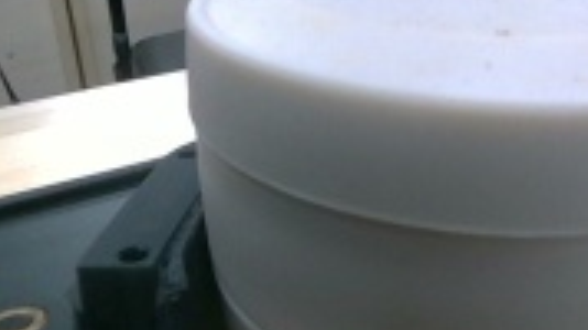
Looking at this photo, what's the depth of the pale jar at (474, 235)? Report lengths in mm. Leave out the unit. 55
Which one is closer up, the point at (351, 288) or the point at (51, 100)? point at (351, 288)
Is it the point at (199, 113) or the point at (4, 183) that's farther from the camera? point at (4, 183)
Straight-line distance, the pale jar at (474, 235) to the point at (199, 113)? Report lengths in mm. Leave out the unit. 28
